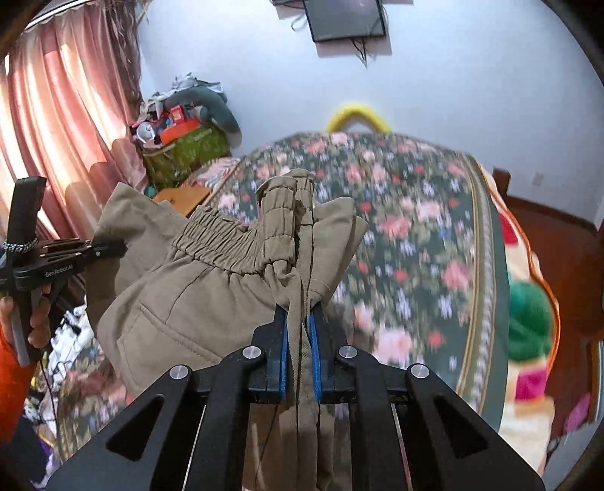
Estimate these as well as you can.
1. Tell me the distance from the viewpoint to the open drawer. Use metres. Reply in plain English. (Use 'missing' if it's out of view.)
missing
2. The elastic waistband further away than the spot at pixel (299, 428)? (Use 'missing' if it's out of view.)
yes
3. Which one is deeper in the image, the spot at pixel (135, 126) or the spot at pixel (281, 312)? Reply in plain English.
The spot at pixel (135, 126) is the farther one.
